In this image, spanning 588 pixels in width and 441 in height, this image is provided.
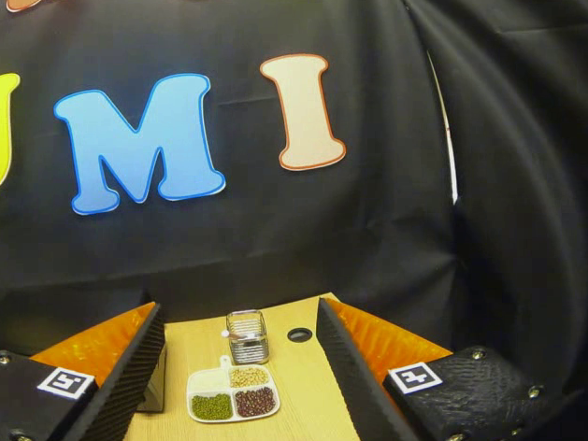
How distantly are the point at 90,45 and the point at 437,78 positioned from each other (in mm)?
938

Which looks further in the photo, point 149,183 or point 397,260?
point 397,260

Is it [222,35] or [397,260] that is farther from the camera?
[397,260]

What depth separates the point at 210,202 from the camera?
0.632 metres

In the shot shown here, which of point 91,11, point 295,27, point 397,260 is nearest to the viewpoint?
point 91,11

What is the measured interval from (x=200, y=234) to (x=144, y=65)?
0.447 meters

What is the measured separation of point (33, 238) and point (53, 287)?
0.145 m

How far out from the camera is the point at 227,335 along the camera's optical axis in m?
0.516

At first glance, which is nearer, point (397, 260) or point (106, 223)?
point (106, 223)

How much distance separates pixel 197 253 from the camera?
2.127ft

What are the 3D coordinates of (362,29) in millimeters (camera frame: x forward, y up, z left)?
(673, 593, -228)

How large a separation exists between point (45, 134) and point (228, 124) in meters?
0.417

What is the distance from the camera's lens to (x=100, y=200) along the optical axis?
1.761ft

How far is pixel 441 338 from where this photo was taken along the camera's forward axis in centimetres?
85.3

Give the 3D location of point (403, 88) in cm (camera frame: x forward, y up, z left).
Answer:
(72.5, 39.7, -32.6)

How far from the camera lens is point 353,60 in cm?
68.4

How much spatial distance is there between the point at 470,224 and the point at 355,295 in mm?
405

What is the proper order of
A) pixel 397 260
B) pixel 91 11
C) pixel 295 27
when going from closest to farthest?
pixel 91 11 < pixel 295 27 < pixel 397 260

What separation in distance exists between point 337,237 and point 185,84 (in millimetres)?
558

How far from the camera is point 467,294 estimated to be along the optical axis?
81.2 centimetres

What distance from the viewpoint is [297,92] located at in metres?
0.647

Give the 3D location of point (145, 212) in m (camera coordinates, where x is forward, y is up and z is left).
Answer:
(0.583, 0.013, 0.314)

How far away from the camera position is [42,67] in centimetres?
39.6
